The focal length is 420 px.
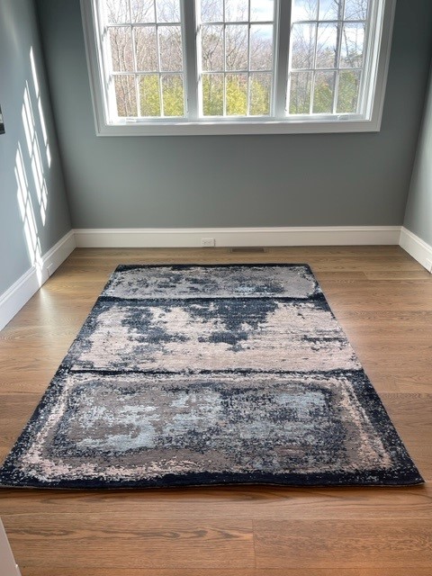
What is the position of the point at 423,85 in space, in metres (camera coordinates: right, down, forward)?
(1.54, -1.51, 3.14)

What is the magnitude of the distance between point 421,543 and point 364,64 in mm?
3161

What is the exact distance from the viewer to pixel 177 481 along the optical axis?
4.72ft

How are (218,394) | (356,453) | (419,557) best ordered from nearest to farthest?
(419,557)
(356,453)
(218,394)

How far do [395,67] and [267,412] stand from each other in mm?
2751

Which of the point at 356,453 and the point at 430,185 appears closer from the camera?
the point at 356,453

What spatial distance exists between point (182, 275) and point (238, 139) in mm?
1183

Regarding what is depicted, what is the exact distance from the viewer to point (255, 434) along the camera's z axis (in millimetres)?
1631

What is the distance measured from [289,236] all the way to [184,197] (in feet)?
3.14

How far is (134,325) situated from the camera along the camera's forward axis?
2.46m

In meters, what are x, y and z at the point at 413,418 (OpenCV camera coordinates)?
(0.80, 0.53, 1.71)

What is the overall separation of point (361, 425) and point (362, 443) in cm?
10

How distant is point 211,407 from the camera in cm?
178

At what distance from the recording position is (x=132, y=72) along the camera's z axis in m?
3.24

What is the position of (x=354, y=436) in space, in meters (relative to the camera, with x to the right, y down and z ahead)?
(0.53, 0.57, 1.61)

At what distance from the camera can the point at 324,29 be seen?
311 cm

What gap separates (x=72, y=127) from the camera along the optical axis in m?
3.31

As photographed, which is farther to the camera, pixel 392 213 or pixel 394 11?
pixel 392 213

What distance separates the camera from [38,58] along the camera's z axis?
3006 mm

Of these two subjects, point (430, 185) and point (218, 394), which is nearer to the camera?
point (218, 394)

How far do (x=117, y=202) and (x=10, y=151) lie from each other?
3.37 ft

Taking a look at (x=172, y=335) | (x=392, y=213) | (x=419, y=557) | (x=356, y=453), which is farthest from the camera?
(x=392, y=213)

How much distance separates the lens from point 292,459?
1518 millimetres
